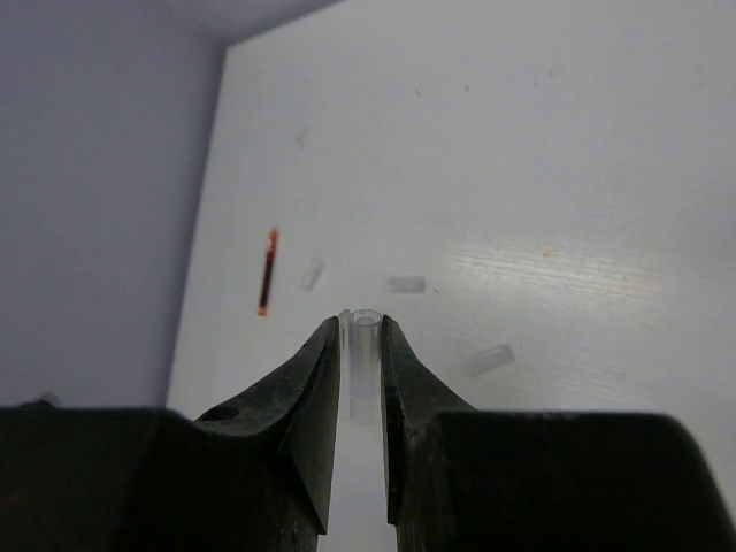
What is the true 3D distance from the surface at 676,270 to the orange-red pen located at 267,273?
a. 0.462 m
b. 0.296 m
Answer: a
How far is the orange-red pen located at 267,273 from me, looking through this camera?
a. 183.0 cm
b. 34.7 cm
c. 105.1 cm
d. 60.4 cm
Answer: d
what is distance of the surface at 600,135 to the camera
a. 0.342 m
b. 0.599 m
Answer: a
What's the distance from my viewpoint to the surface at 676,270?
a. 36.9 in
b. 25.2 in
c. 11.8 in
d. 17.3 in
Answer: c
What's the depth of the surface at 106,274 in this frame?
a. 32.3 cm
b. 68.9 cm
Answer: b
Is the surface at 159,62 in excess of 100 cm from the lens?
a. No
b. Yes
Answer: a
